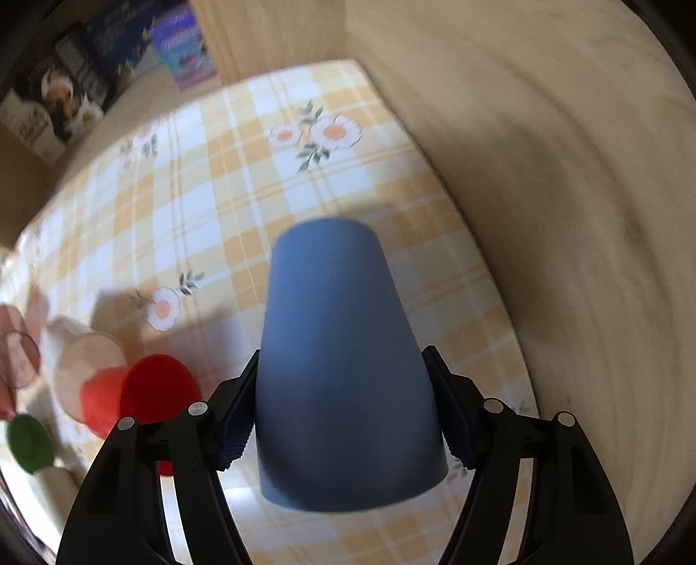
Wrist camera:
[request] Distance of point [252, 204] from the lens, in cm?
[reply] approx. 15.9 cm
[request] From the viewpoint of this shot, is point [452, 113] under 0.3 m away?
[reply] yes
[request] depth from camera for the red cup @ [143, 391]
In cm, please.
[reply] approx. 9.1 cm
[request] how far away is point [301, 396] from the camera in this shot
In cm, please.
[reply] approx. 7.3 cm
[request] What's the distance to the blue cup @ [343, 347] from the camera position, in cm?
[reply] approx. 7.9 cm
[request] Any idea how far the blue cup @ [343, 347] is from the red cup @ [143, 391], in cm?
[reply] approx. 9.7 cm
